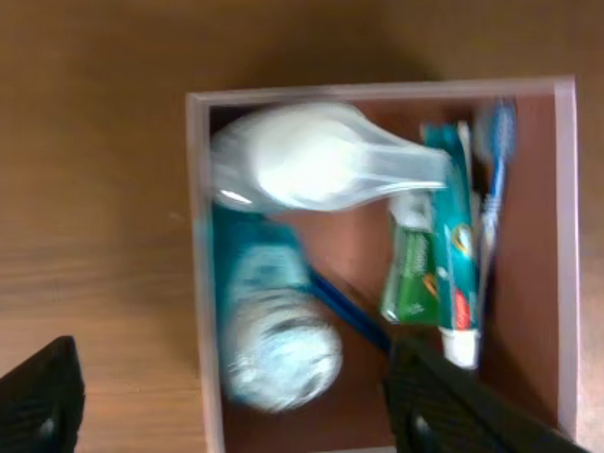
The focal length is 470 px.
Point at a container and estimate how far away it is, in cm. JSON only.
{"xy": [529, 368], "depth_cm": 27.9}
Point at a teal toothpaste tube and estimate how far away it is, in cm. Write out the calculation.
Position in the image: (458, 284)
Endpoints: (434, 248), (473, 245)
Size in the image = √((473 − 434)² + (248 − 245)²) = 39 px
True size ≈ 2.2 cm
Distance = focal length × true size ÷ size in the image = 470 × 2.2 ÷ 39 = 26.5 cm
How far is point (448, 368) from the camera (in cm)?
7.8
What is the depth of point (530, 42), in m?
0.325
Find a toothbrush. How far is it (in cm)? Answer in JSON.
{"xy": [496, 125], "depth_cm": 27.6}
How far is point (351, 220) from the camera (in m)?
0.321
